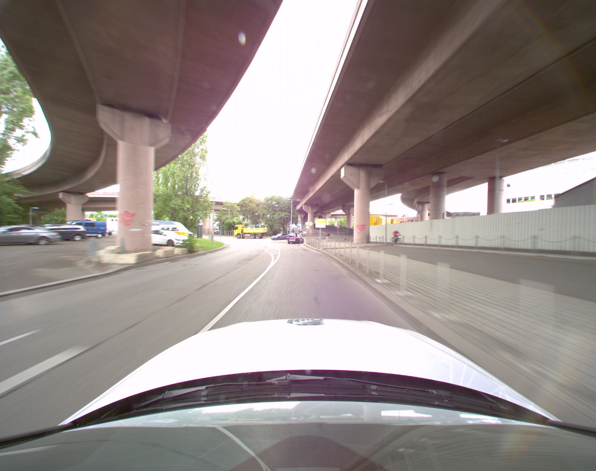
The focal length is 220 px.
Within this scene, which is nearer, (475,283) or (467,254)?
(475,283)

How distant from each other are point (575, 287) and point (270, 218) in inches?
2386

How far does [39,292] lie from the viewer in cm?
616

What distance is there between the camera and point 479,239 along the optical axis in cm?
1781

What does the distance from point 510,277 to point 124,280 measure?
12413 millimetres

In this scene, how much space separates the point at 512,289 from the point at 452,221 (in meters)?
17.3

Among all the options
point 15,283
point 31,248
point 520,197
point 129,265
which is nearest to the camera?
point 15,283

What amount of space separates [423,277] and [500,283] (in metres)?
1.93

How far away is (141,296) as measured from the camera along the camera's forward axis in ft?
18.6

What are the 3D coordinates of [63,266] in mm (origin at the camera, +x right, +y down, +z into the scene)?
(-9839, 1332, 9189)

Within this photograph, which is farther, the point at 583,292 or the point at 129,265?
the point at 129,265

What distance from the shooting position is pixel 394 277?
7568mm

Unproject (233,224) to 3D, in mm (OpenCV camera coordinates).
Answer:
(-21121, -3058, 68432)

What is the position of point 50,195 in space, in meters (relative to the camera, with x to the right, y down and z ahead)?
(-52.70, -7.96, 46.63)

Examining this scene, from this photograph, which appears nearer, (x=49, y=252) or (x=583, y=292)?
(x=583, y=292)

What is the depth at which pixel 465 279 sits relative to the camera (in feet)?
22.8

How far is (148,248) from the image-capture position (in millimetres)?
15475

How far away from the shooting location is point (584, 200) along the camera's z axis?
14.4m

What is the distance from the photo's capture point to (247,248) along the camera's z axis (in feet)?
81.8

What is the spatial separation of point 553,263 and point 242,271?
489 inches

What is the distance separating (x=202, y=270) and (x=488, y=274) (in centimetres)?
1088

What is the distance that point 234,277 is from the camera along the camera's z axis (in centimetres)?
814

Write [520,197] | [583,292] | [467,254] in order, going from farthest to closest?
[520,197] > [467,254] > [583,292]
